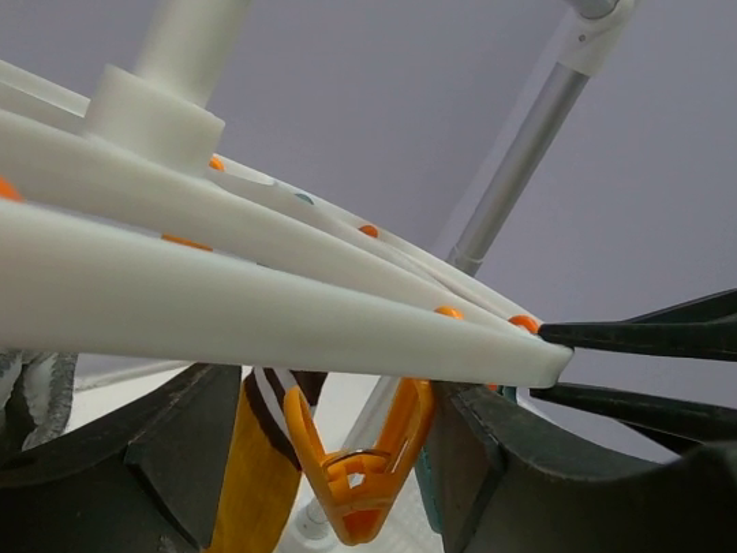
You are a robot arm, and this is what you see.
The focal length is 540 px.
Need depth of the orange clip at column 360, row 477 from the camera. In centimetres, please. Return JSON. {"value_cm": 12.7}
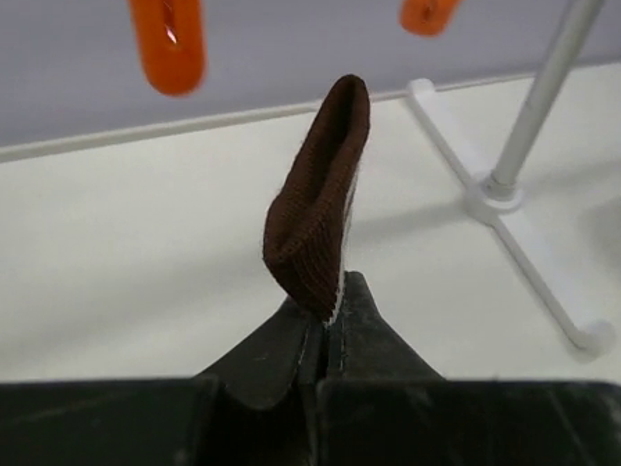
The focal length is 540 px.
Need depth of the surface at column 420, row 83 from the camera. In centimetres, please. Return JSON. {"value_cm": 65.3}
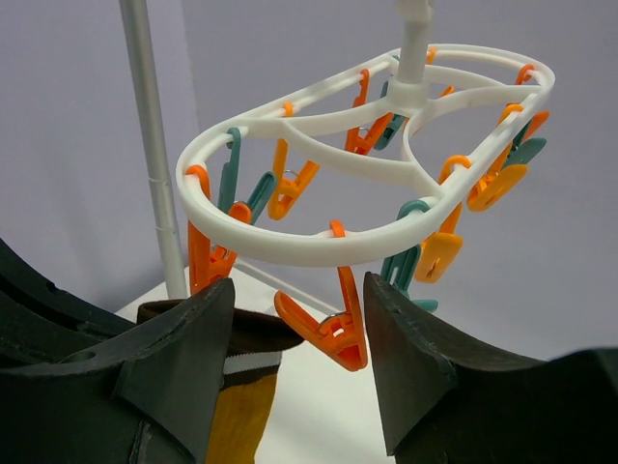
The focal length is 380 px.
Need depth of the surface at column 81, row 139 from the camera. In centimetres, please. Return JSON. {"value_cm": 52.8}
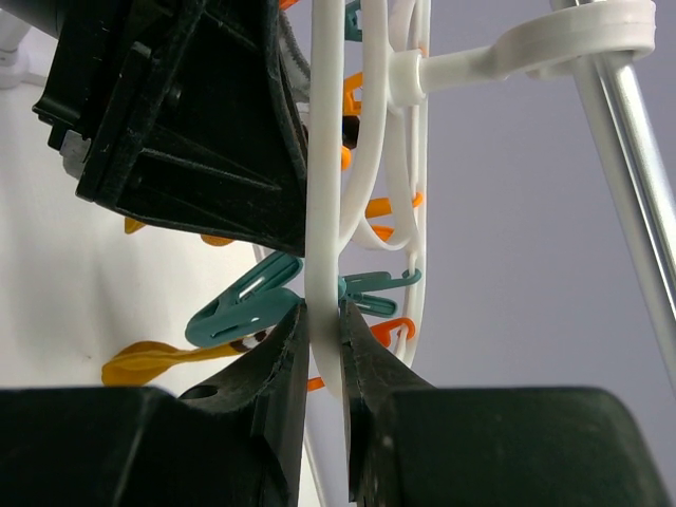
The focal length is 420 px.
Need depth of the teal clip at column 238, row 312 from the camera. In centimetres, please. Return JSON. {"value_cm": 16.5}
